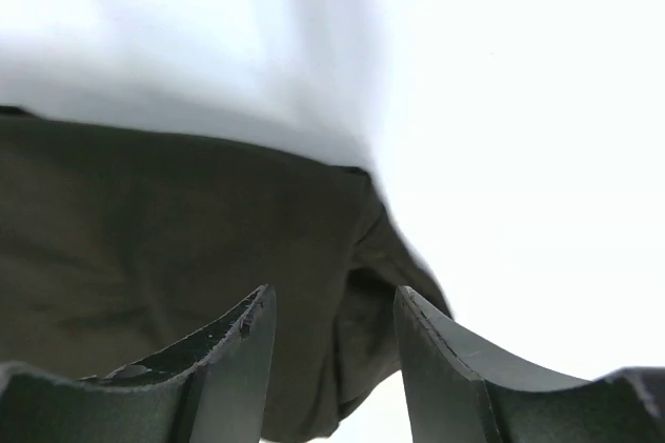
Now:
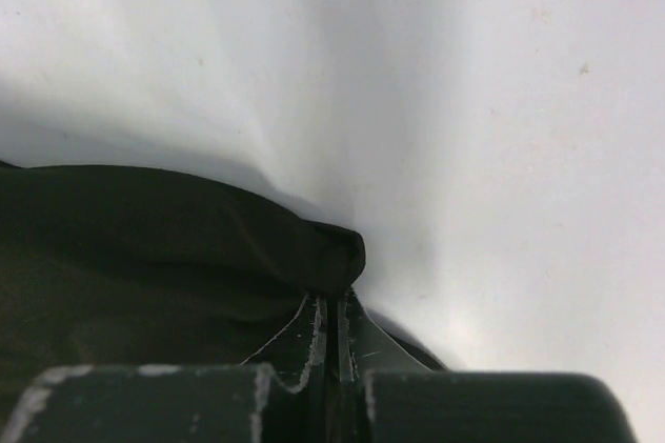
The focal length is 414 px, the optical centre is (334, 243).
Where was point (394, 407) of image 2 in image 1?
on the gripper
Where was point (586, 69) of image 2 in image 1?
[495, 55]
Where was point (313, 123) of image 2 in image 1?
[324, 93]
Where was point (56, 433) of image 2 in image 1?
on the gripper
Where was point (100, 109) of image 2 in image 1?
[169, 86]
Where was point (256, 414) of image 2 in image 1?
on the gripper
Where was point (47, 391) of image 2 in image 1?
on the gripper
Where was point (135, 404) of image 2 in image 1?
on the gripper
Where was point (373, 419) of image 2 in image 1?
on the gripper
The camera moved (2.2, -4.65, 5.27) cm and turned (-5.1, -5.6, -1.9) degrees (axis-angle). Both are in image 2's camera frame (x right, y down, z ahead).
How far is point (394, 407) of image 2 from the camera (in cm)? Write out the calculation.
In image 1: it moves with the camera, so can't triangulate
Estimated depth ≈ 3.2 cm
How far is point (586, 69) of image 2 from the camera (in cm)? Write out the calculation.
In image 1: (495, 55)
Lens distortion: small
With the camera's turn undone = (495, 55) rotated by (5.1, 5.6, 1.9) degrees = (560, 5)
Parallax in y = 5 - 69 = -64 px
Pixels from centre = 5 - 243 = -238 px
Depth = (focal length · move down - pixels from centre · move ahead) / parallax = (414 · (-4.65) - (-238) · 5.27) / (-64) = (-1925.1 - (-1254.26)) / (-64) = -670.84 / (-64) = 10.5 cm
